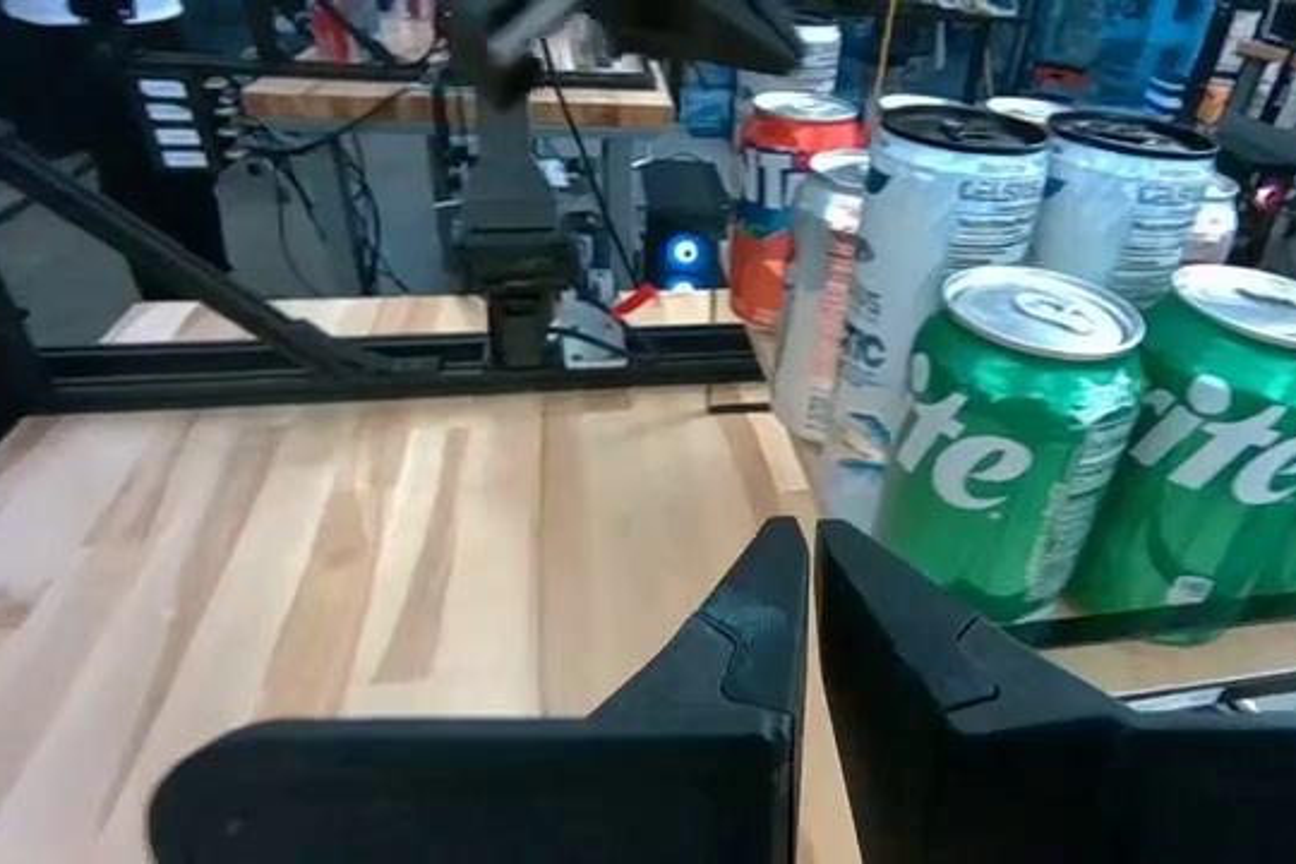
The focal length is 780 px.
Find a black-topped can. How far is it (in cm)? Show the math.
Position in the image: (1131, 164)
Endpoints: (1050, 174), (1189, 227)
Apparent size = √((1189 - 1050)² + (227 - 174)²) = 149 px
Actual size ≈ 4.7 cm
Depth = focal length × actual size / apparent size = 780 × 4.7 / 149 = 24.6 cm
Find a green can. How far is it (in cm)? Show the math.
Position in the image: (1026, 375)
Endpoints: (910, 399), (1108, 478)
Apparent size = √((1108 - 910)² + (478 - 399)²) = 213 px
Actual size ≈ 5.8 cm
Depth = focal length × actual size / apparent size = 780 × 5.8 / 213 = 21.2 cm
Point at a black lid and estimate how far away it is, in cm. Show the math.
Position in the image: (956, 128)
Endpoints: (884, 117), (1046, 140)
Apparent size = √((1046 - 884)² + (140 - 117)²) = 164 px
Actual size ≈ 5.0 cm
Depth = focal length × actual size / apparent size = 780 × 5.0 / 164 = 23.8 cm
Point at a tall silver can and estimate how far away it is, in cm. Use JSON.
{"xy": [829, 200], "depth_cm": 30.2}
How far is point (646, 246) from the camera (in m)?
2.032
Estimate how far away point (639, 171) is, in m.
2.223
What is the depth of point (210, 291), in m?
0.547
